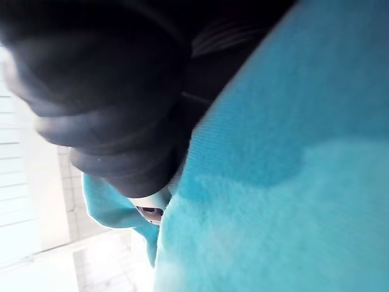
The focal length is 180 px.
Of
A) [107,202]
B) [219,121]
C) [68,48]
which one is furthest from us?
[107,202]

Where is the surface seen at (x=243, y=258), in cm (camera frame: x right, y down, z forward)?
(2.0, 3.9, 6.8)

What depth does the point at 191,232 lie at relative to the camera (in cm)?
8.2

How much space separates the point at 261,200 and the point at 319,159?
0.84 inches

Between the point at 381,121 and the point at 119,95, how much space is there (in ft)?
0.184

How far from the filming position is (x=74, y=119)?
2.11 inches

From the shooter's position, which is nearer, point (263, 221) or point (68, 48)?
point (68, 48)

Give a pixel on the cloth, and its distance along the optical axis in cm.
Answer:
(285, 183), 5.4 cm

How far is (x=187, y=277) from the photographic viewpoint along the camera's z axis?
0.086 meters

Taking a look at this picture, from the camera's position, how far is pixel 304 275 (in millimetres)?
53

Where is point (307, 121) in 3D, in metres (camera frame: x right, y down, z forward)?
(0.030, -0.008, 0.047)

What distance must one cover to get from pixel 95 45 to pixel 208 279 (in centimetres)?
9.0

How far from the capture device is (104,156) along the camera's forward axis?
6.5 centimetres

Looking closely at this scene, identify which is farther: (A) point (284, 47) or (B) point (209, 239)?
(B) point (209, 239)

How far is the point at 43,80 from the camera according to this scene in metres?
0.037

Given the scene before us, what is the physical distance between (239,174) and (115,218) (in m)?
0.077

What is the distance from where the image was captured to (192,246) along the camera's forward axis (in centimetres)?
8.3

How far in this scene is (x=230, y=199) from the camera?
0.223 ft
